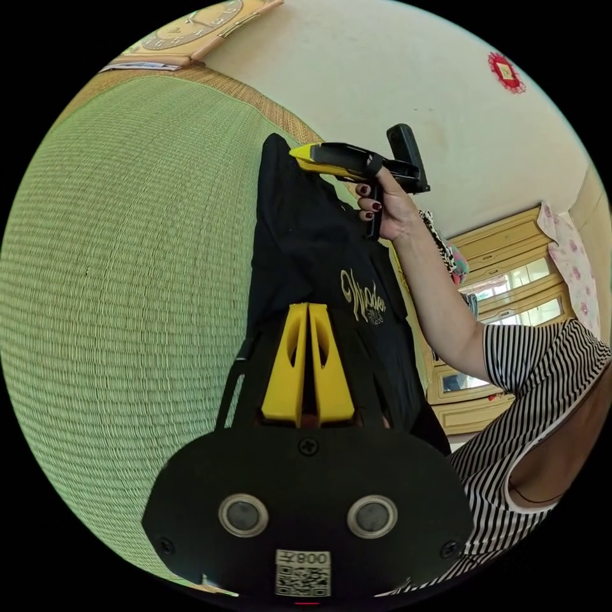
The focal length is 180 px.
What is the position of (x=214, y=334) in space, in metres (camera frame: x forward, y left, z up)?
(0.122, 0.069, -0.016)

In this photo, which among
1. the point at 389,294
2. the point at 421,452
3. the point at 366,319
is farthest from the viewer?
the point at 389,294

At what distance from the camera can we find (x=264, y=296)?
160 millimetres

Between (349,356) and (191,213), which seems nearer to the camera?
(349,356)

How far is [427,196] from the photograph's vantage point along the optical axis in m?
0.85

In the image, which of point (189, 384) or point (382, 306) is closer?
point (189, 384)

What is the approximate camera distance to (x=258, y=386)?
2.73 inches

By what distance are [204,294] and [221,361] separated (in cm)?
5.1

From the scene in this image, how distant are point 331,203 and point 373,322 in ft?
0.87

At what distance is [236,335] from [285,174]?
0.843 ft

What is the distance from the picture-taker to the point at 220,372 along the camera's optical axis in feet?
0.38

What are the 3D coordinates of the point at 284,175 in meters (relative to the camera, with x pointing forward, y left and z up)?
(0.232, 0.038, 0.212)

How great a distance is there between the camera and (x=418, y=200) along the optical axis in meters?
0.89

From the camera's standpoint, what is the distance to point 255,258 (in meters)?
0.17

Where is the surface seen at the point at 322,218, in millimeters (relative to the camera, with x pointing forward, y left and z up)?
(294, -25, 166)

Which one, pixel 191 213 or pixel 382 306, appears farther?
pixel 382 306

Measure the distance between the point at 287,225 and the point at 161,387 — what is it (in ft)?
0.71

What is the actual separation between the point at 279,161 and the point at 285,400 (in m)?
0.32

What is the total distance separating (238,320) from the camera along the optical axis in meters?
0.14

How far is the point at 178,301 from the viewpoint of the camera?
4.20 inches

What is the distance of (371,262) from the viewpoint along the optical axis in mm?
444

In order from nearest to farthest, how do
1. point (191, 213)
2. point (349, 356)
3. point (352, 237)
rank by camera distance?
point (349, 356)
point (191, 213)
point (352, 237)
